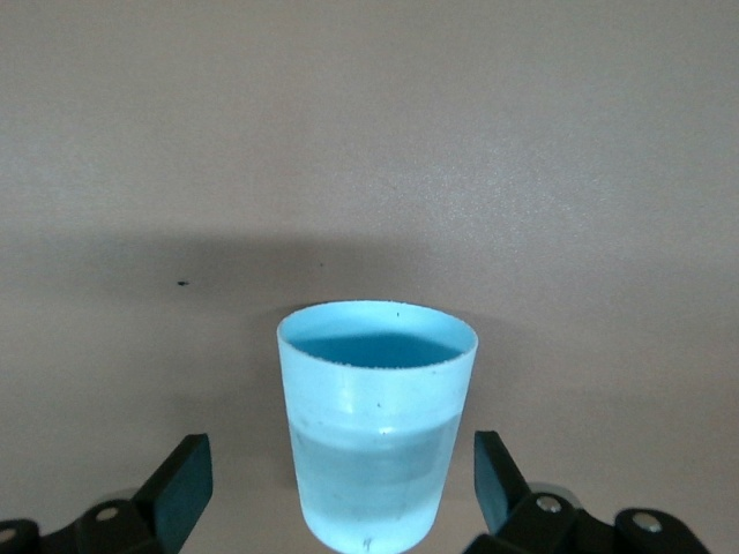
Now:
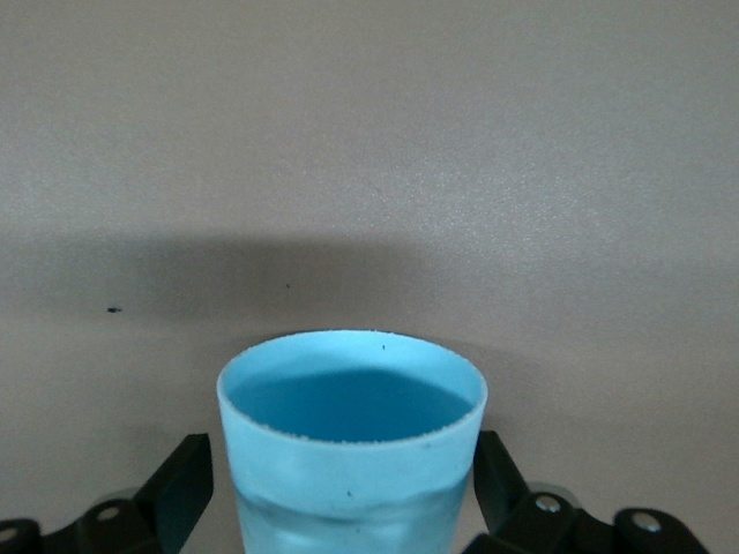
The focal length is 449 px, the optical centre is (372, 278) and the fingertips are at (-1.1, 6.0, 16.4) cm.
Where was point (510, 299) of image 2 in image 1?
[500, 277]
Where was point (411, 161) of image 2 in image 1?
[421, 165]
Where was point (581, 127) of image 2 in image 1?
[559, 138]
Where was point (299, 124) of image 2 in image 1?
[332, 134]
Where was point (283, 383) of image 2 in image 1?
[319, 341]
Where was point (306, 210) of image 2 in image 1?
[337, 204]
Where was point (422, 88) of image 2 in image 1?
[430, 106]
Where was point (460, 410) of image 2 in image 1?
[457, 354]
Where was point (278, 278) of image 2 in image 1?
[314, 259]
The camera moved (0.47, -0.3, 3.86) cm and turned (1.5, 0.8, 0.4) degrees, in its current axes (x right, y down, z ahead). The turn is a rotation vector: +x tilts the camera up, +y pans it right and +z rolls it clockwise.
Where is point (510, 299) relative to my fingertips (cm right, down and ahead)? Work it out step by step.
In image 1: (500, 277)
Lens distortion: small
With the camera's turn undone = (500, 277) rotated by (-1.5, -0.8, -0.4) degrees = (493, 288)
Disparity in x = 493 - 510 = -17 px
Pixels from centre = 493 - 372 = 121 px
Depth = (focal length × move right - pixels from centre × move ahead) / disparity = (449 × 0.47 - 121 × 3.86) / (-17) = (211.03 - 467.06) / (-17) = -256.03 / (-17) = 15.1 cm
Right of the camera = (x - centre x) × depth / focal length = (510 - 372) × 15.1 / 449 = 4.6 cm
Down from the camera = (y - centre y) × depth / focal length = (299 - 278) × 15.1 / 449 = 0.7 cm
Offset = (right, down, depth) - fingertips = (4.6, 0.7, 15.1) - (-1.1, 6.0, 16.4) = (5.7, -5.3, -1.3) cm
Would the fingertips close on that exact spot? no
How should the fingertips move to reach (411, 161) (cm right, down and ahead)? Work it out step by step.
In image 1: (421, 165)
Lens distortion: small
With the camera's turn undone = (421, 165) rotated by (-1.5, -0.8, -0.4) degrees = (414, 177)
Disparity in y = 177 - 161 = 16 px
Pixels from centre = 177 - 278 = -101 px
Depth = (focal length × move down - pixels from centre × move ahead) / disparity = (449 × (-0.3) - (-101) × 3.86) / 16 = (-134.7 - (-389.86)) / 16 = 255.16 / 16 = 15.9 cm
Right of the camera = (x - centre x) × depth / focal length = (411 - 372) × 15.9 / 449 = 1.4 cm
Down from the camera = (y - centre y) × depth / focal length = (161 - 278) × 15.9 / 449 = -4.1 cm
Offset = (right, down, depth) - fingertips = (1.4, -4.1, 15.9) - (-1.1, 6.0, 16.4) = (2.5, -10.1, -0.5) cm
Would the fingertips close on that exact spot? no
